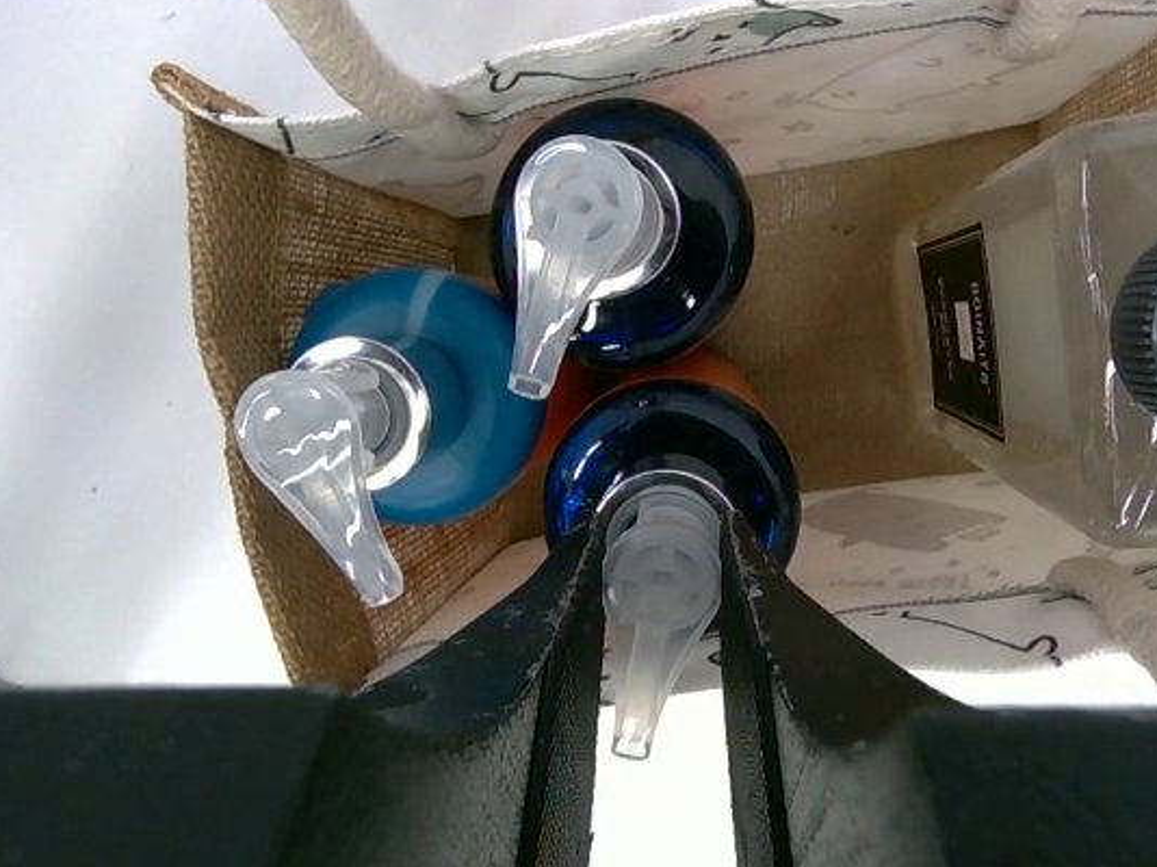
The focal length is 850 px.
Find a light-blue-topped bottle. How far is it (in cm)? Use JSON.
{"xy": [393, 421], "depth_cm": 14.3}
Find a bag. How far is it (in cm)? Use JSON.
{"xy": [885, 98], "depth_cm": 21.5}
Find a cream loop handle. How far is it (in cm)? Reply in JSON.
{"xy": [1047, 5], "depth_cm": 14.3}
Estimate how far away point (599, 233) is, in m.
0.129
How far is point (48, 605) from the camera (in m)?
0.338
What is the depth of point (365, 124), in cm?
15.7
